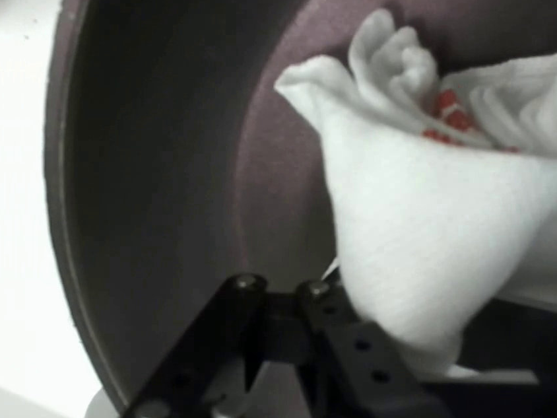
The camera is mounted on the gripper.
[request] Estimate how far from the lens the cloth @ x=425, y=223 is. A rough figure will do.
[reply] Approximately 0.11 m.
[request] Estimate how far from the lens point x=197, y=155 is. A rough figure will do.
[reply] Approximately 0.18 m.
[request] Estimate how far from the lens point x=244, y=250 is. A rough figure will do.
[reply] Approximately 0.20 m.
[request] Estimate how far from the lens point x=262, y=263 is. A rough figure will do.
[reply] Approximately 0.20 m.
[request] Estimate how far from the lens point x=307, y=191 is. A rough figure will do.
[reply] Approximately 0.18 m.
